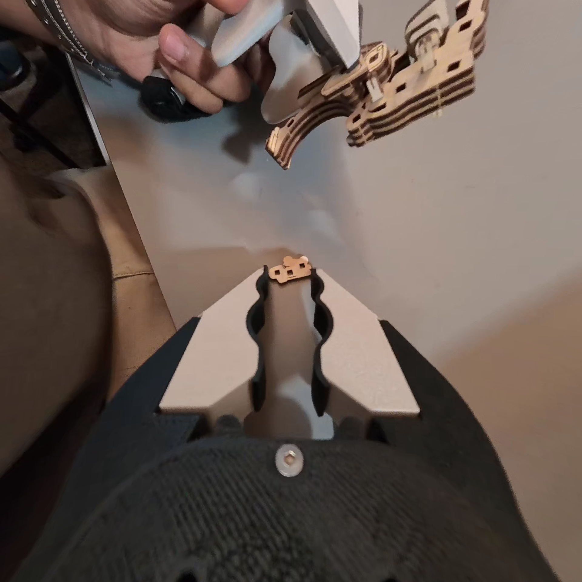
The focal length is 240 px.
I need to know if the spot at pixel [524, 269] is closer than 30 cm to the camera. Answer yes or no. yes
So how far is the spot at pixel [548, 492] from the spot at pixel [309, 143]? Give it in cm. 25.0 cm
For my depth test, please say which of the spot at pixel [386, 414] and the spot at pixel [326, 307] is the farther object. the spot at pixel [326, 307]
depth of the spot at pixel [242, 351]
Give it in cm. 7.9 cm
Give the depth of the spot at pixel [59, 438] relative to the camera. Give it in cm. 15.4 cm
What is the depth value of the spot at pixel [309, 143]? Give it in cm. 18.5 cm
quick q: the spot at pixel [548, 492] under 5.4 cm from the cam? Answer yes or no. no
